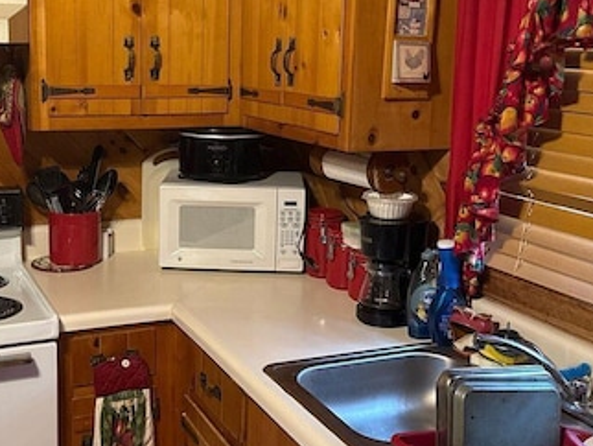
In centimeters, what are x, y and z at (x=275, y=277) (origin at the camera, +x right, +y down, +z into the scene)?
(-7, 16, 247)

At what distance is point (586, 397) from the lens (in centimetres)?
169

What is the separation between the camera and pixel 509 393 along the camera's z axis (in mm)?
1401

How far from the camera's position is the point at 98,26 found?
2260 mm

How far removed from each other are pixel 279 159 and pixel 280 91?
0.61m

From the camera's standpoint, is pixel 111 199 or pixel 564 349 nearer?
pixel 564 349

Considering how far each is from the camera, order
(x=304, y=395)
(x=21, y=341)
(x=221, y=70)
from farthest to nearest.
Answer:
(x=221, y=70) → (x=21, y=341) → (x=304, y=395)

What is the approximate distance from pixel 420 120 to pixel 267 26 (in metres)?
0.55

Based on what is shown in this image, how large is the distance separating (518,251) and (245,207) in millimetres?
840

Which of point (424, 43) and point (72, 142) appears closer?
point (424, 43)

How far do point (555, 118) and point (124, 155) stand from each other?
144 centimetres

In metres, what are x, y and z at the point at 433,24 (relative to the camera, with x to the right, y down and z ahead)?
(0.35, -0.51, 2.07)

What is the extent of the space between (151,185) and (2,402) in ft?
2.86

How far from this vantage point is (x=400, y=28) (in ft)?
6.67

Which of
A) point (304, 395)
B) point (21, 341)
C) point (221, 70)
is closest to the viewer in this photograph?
point (304, 395)

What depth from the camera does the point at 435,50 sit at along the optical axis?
2088 millimetres

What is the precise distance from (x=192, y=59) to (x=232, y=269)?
0.66 metres

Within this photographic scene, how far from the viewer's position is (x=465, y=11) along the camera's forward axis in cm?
201

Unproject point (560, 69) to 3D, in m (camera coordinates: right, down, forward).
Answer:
(0.58, -0.34, 1.81)

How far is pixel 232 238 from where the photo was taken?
97.4 inches

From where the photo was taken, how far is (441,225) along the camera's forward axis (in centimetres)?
224

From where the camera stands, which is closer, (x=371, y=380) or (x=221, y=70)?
(x=371, y=380)

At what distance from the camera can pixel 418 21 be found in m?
2.05
